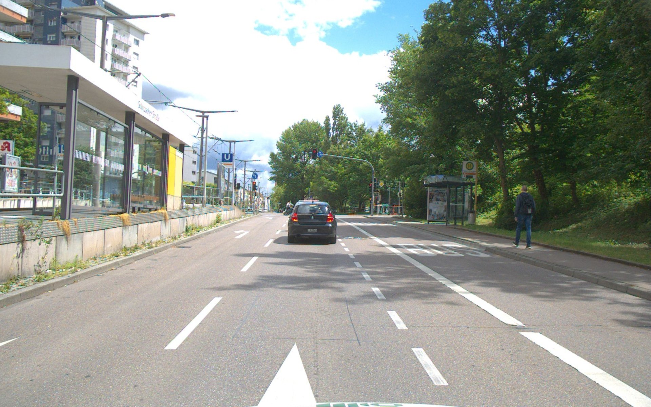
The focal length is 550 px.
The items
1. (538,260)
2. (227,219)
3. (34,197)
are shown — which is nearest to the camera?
(34,197)

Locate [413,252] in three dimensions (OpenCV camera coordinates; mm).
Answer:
(2468, 1487, 16287)

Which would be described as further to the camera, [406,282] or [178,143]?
[178,143]

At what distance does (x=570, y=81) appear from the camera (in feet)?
82.5

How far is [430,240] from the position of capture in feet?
69.5

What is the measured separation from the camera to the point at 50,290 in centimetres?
865

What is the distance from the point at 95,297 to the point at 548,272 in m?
9.20

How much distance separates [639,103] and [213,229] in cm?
1681

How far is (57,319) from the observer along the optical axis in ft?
22.4

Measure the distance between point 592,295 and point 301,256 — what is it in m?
7.53

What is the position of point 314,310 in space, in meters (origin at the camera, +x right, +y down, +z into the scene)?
(-0.23, 1.46, 7.57)

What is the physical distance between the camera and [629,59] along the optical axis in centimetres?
1442

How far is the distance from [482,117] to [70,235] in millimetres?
22229

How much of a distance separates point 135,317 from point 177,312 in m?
0.57

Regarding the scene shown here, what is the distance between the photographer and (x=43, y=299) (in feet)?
26.6

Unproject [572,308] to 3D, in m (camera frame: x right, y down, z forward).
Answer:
(3.57, 1.53, 8.10)

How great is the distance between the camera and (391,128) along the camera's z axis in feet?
134

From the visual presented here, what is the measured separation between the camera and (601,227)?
23.5 m

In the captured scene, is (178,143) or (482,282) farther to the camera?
(178,143)

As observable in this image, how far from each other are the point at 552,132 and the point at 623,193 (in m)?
4.53

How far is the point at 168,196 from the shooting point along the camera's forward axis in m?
18.3

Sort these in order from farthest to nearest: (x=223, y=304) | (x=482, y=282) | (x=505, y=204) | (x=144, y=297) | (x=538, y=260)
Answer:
1. (x=505, y=204)
2. (x=538, y=260)
3. (x=482, y=282)
4. (x=144, y=297)
5. (x=223, y=304)

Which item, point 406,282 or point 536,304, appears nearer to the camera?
point 536,304
